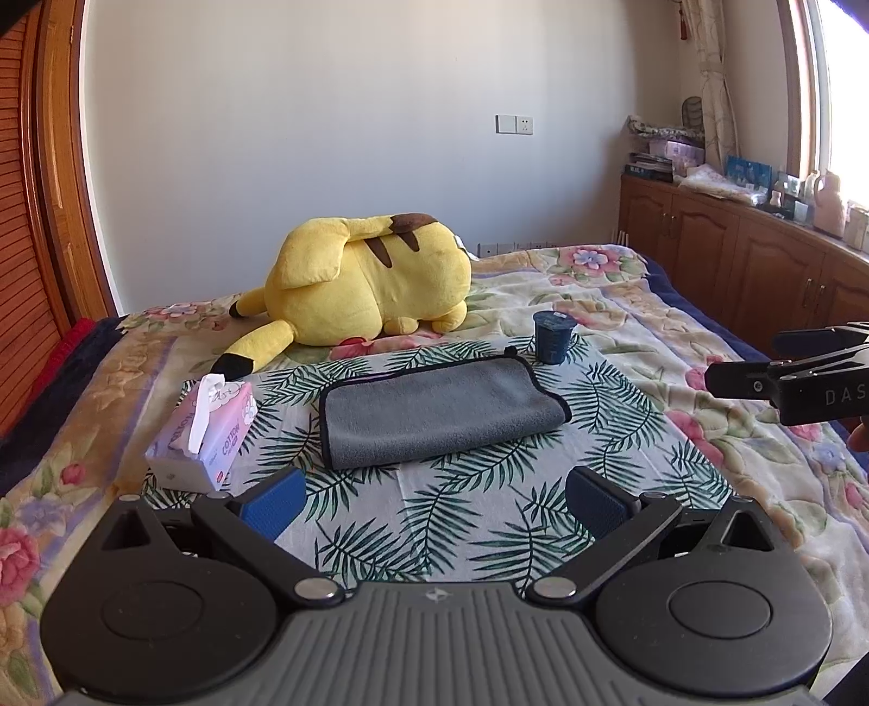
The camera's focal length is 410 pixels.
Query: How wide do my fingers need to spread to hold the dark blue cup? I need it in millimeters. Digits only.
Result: 53
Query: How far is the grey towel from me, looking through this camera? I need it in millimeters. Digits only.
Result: 489
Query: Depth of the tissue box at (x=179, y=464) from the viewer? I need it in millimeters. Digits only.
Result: 362
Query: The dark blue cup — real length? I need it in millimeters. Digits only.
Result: 81
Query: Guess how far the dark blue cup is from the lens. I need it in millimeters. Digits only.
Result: 575
